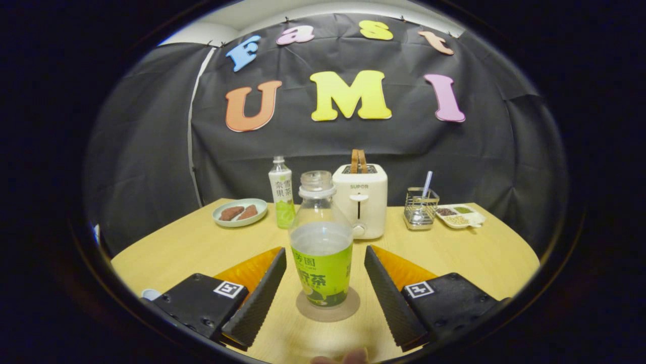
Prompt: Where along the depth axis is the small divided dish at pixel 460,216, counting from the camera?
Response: 37.7 centimeters.

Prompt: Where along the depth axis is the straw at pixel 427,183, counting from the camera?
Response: 42.9 centimeters.

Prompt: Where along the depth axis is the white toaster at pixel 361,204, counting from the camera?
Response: 35.5 centimeters.

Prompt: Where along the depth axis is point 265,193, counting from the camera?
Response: 72.4 centimeters.

